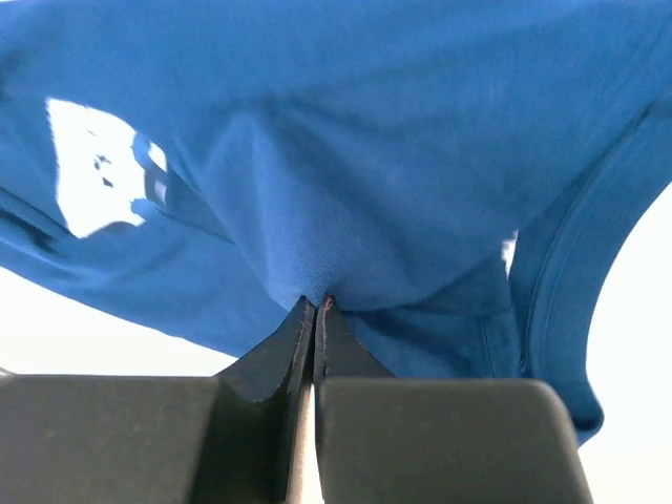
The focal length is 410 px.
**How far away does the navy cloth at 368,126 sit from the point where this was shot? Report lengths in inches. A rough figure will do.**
7 in

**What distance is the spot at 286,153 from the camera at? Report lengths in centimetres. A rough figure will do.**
20 cm

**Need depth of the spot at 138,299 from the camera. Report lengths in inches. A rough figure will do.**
12 in

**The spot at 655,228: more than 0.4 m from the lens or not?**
no

